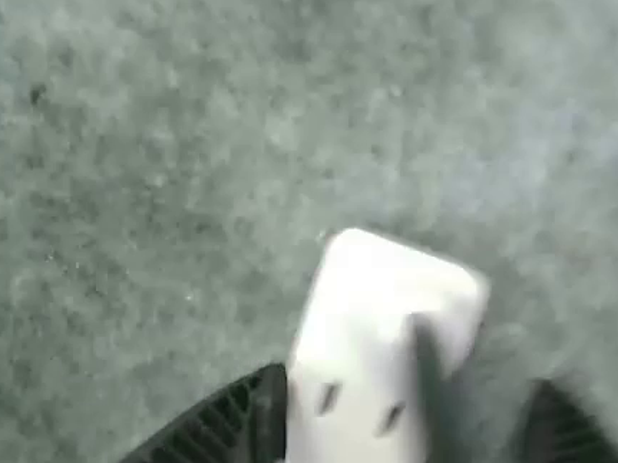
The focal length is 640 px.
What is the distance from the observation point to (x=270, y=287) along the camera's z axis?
5.40 inches

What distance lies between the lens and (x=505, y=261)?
0.134m

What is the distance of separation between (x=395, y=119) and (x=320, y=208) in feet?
0.077

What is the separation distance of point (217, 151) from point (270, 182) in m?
0.012

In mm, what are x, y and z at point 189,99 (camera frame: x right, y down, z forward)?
(-24, -27, 134)

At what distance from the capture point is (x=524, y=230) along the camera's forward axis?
0.436 feet

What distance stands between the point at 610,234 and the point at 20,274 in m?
0.124

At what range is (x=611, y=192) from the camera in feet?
0.431

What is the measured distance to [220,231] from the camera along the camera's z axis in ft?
0.447

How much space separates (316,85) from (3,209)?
70 millimetres

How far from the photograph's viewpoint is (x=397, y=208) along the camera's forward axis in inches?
5.27

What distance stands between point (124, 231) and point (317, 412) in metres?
0.055

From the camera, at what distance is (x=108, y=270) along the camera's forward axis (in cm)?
13.8

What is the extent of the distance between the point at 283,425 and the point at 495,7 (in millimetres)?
91

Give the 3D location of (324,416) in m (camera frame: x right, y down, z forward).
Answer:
(0.003, 0.036, 0.124)

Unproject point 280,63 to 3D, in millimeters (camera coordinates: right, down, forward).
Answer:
(-6, -33, 132)

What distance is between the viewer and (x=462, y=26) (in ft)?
0.426

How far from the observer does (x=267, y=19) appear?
0.431 feet
